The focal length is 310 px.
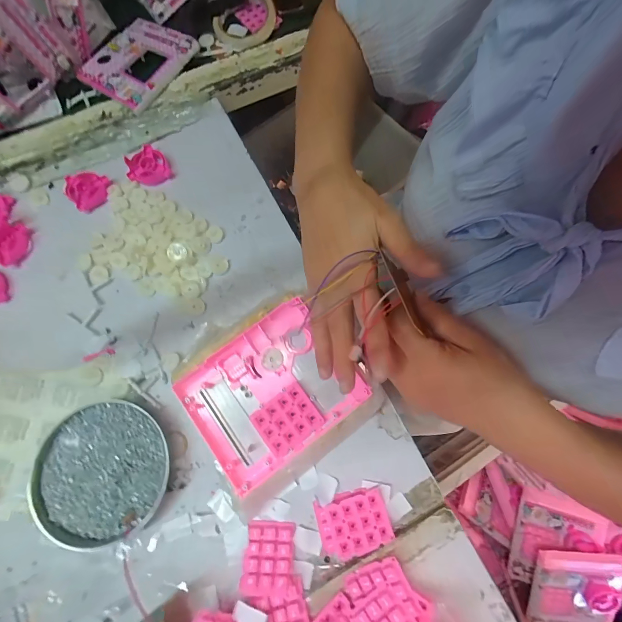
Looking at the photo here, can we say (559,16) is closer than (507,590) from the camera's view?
Yes

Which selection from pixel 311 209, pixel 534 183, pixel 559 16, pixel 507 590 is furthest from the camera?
pixel 507 590

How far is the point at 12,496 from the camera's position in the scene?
12.84 inches

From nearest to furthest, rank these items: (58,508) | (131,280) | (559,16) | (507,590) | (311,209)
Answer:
(559,16) → (311,209) → (58,508) → (131,280) → (507,590)

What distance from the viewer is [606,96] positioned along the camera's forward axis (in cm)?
15.4

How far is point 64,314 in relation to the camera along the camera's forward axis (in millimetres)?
376

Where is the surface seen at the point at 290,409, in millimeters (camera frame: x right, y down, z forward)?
(-21, 100, 316)

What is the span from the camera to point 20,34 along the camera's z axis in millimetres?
374

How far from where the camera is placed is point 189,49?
447 mm

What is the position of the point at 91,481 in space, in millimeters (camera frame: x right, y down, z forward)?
(-228, 177, 322)

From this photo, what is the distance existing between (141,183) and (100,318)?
18.8cm

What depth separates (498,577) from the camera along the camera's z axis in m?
0.602

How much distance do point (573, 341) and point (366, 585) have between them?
0.285 meters

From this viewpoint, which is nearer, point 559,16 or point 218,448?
point 559,16

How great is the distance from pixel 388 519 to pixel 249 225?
0.372m

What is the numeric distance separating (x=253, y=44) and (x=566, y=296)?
21.00 inches

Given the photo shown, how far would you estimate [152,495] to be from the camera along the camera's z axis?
321 mm

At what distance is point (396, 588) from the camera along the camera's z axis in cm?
28.5

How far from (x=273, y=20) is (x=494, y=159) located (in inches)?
19.16

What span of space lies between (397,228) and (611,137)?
0.116 meters

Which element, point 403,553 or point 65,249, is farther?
point 65,249

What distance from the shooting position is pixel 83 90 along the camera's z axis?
44.5cm

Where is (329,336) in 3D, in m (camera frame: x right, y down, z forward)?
(0.016, 0.021, 0.262)
